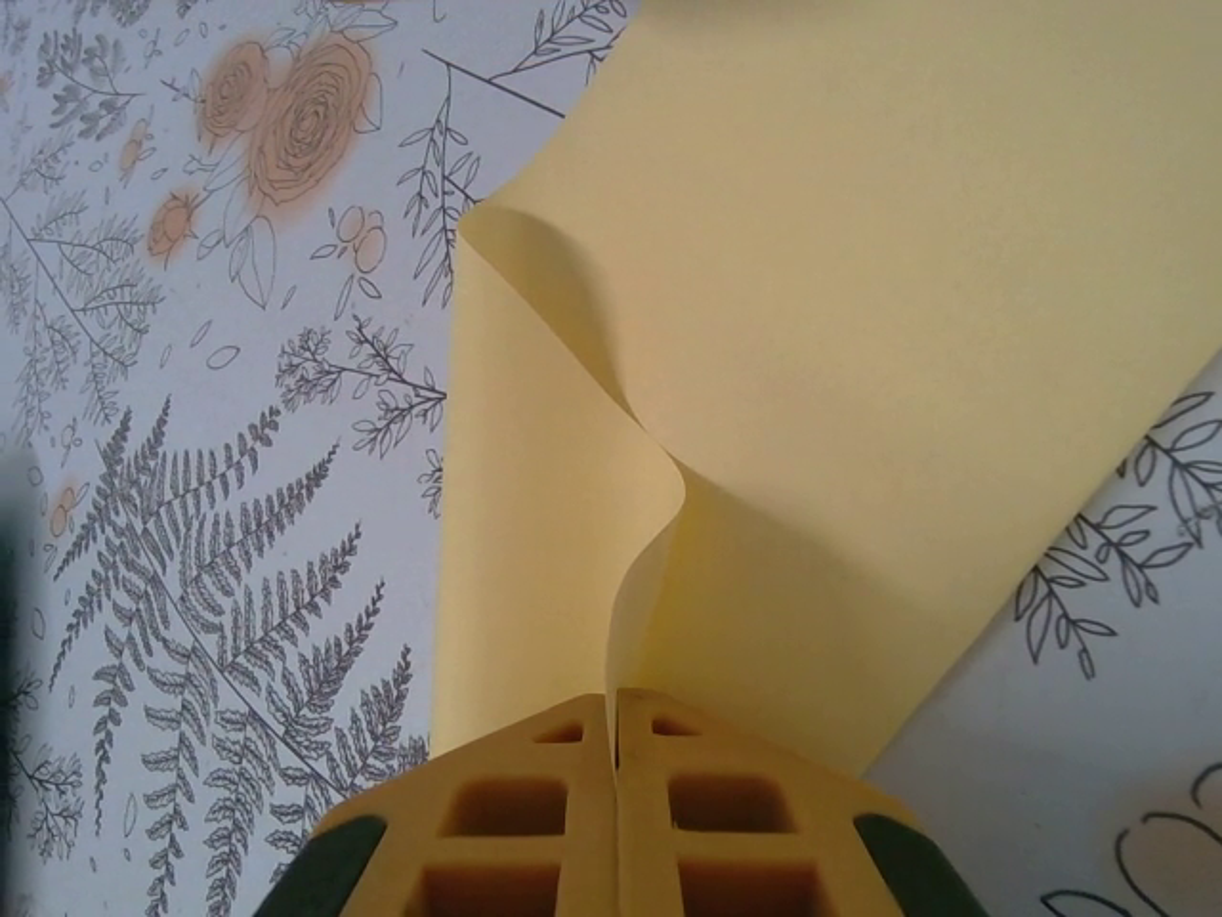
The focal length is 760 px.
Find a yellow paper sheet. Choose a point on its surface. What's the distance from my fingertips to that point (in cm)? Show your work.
Where the fingertips would meet: pixel (617, 731), depth ≈ 9.4 cm
Yellow paper sheet: pixel (875, 256), depth ≈ 8.9 cm
Forward = object depth - fingertip depth = 8.9 - 9.4 = -0.5 cm
Right of the fingertips ≈ 3.1 cm
Down from the fingertips ≈ -5.8 cm
Straight-line distance = √(forward² + right² + down²) = √((-0.5)² + 3.1² + (-5.8)²) = 6.6 cm
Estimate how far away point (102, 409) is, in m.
0.20
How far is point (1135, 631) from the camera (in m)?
0.07
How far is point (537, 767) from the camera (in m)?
0.07
